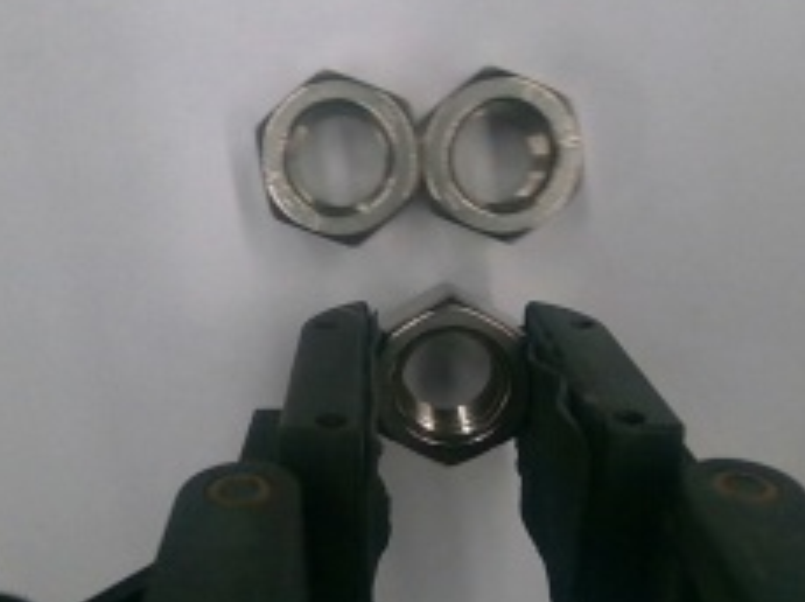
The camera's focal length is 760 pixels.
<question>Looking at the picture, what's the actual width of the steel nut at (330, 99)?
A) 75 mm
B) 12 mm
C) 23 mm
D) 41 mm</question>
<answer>C</answer>
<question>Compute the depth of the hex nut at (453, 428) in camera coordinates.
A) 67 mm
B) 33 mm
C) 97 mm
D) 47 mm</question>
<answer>C</answer>
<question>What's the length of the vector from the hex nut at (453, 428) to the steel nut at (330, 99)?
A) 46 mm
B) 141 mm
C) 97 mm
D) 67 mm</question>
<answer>A</answer>
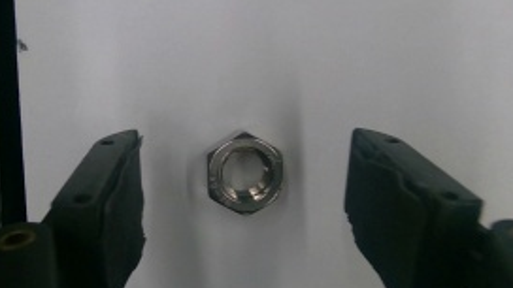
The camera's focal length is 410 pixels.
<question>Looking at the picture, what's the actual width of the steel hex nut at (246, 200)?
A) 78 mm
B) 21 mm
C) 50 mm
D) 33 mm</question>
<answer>B</answer>
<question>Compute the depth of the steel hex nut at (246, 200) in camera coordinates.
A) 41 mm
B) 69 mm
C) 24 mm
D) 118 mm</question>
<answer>D</answer>
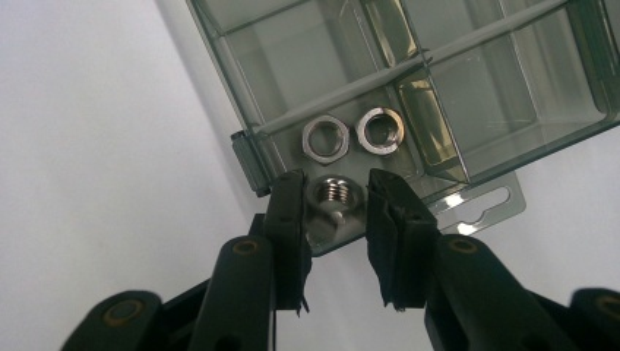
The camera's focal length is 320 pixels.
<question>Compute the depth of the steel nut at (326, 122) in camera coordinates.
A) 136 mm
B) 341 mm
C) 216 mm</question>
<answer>A</answer>
